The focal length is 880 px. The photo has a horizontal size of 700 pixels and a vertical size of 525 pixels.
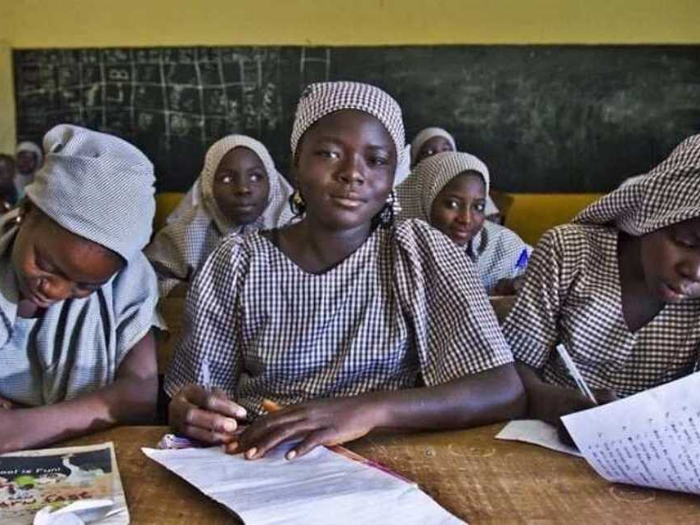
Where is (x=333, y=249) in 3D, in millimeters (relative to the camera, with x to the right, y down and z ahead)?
(-30, -23, 1593)

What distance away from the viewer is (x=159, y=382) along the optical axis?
190cm

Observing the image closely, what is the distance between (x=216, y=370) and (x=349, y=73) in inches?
234

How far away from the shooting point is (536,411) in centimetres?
140

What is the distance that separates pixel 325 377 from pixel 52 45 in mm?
6574

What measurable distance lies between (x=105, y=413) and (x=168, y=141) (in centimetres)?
623

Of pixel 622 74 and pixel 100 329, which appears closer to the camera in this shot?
pixel 100 329

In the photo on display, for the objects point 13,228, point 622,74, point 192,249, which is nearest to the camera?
point 13,228

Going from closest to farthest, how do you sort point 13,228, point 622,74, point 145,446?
point 145,446
point 13,228
point 622,74

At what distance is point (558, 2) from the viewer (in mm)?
7102

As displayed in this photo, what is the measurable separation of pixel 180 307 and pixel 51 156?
837 millimetres

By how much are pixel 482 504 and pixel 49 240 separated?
2.49ft

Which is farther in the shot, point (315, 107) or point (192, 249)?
point (192, 249)

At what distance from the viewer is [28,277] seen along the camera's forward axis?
4.46ft

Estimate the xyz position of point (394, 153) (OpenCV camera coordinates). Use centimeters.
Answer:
(8, -20, 162)

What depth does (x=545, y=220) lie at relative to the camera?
718cm

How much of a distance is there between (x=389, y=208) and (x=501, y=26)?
5.88 meters

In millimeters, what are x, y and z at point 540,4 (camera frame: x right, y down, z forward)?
(1545, -2087, 7135)

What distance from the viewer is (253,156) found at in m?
4.10

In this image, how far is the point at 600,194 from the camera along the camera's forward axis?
7347mm

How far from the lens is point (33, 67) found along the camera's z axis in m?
7.32

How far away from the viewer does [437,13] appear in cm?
720

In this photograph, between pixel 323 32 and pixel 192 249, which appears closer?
pixel 192 249
